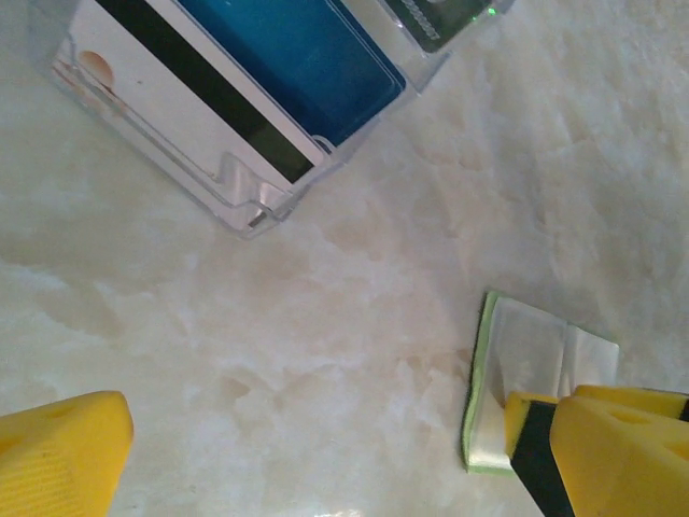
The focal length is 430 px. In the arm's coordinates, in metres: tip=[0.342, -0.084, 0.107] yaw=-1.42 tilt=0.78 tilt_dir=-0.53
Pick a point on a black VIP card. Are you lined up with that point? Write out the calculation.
Black VIP card: pixel (434, 22)
Where the gripper would land if it went straight down: (218, 368)
Offset right in the picture ≈ 0.036 m
Offset up in the picture ≈ 0.113 m
Picture right, in the arm's axes = (cos(yaw), sin(yaw)) = (cos(-1.42), sin(-1.42)) = (0.150, -0.989)
Picture up, in the arm's axes = (-sin(yaw), cos(yaw)) = (0.989, 0.150)
Move = offset right · picture right + offset up · picture up = 0.036 · (0.150, -0.989) + 0.113 · (0.989, 0.150) = (0.117, -0.019) m
New position = tip + move = (0.342, -0.084) + (0.117, -0.019) = (0.459, -0.103) m
Distance to move = √(0.117² + (-0.019)²) = 0.119 m
Lined up (within 0.02 m)? 0.119 ≥ 0.02, so no
